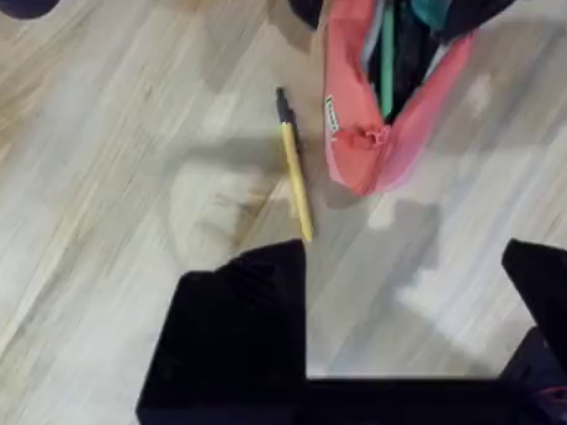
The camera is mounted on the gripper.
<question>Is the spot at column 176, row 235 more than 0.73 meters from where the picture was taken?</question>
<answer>nope</answer>
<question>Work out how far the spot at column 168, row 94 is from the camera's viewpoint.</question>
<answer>The depth is 0.427 meters.</answer>
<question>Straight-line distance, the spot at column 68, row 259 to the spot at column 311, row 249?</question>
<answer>roughly 0.230 meters</answer>
